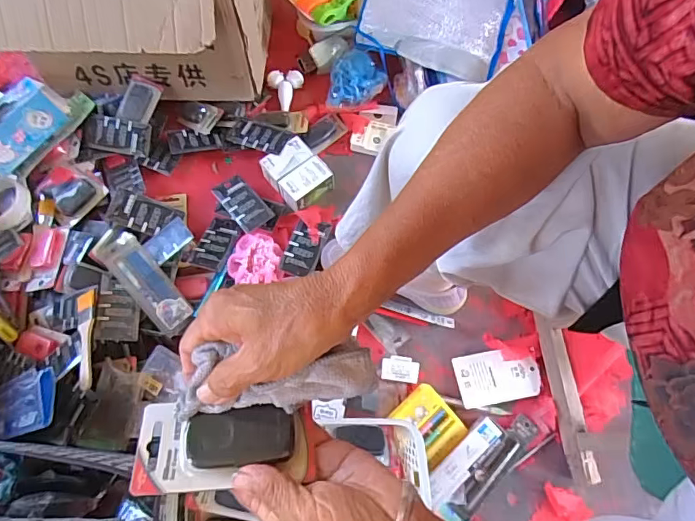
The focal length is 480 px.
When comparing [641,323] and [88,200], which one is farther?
[88,200]

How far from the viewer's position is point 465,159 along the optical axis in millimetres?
289

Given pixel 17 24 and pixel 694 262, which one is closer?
pixel 694 262

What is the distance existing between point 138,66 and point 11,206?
31.2 centimetres

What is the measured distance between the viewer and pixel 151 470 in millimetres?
293

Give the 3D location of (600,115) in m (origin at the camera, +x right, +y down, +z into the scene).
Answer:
(0.150, -0.086, 0.286)

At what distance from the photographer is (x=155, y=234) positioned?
2.545 feet

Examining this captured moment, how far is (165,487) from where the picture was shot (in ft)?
0.94

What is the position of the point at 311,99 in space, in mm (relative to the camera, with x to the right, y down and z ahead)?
(-68, -303, 894)

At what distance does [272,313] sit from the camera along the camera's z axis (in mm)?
270

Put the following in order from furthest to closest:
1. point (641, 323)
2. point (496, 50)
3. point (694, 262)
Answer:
point (496, 50) → point (641, 323) → point (694, 262)

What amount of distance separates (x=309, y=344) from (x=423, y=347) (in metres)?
0.51

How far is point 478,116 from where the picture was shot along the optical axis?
11.63 inches

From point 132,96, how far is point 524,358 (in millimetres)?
766

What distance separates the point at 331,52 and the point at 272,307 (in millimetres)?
739

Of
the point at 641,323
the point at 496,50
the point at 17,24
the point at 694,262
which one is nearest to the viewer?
the point at 694,262

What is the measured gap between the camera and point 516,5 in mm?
881

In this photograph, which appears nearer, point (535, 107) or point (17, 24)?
point (535, 107)

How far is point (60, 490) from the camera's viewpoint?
57.6 cm

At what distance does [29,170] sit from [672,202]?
918 millimetres

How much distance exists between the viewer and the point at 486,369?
733 millimetres

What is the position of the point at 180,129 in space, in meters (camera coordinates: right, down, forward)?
(-0.304, -0.238, 0.860)

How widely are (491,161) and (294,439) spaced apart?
209 mm
